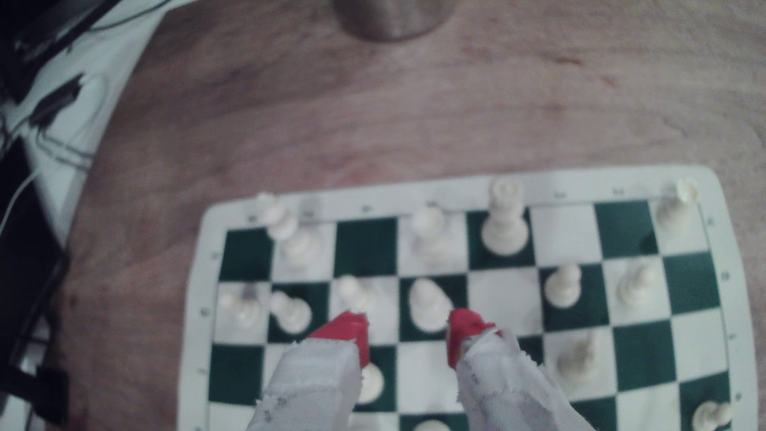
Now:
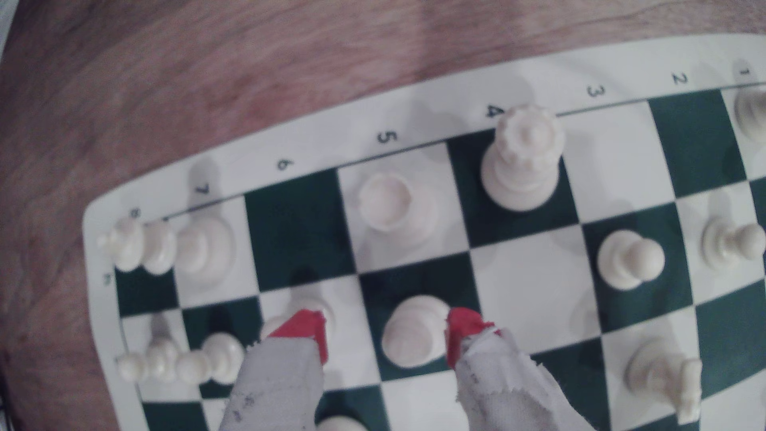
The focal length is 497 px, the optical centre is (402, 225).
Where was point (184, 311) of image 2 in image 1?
[273, 284]
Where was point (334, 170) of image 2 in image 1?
[396, 218]
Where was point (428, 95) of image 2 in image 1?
[460, 185]
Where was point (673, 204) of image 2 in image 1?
[600, 262]
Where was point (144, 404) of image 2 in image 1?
[214, 344]
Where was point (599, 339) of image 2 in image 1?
[541, 335]
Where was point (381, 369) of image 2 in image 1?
[401, 334]
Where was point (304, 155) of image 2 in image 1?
[380, 206]
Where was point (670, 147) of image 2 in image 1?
[603, 230]
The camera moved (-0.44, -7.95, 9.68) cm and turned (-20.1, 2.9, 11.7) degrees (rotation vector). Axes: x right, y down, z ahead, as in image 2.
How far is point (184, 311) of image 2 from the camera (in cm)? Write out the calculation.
In image 1: (273, 284)
Lens distortion: too large to triangulate
Depth ≈ 17.2 cm
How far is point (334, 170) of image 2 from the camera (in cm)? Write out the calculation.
In image 1: (396, 218)
Lens distortion: small
Corrected for the turn = (396, 218) rotated by (20.1, -2.9, -11.7) degrees = (349, 40)
Shift in y = 40 - 170 = -130 px
Pixels from centre = 40 - 225 = -185 px
Depth = (focal length × move down - pixels from centre × move ahead) / shift = (497 × (-7.95) - (-185) × 9.68) / (-130) = (-3951.15 - (-1790.8)) / (-130) = -2160.35 / (-130) = 16.6 cm
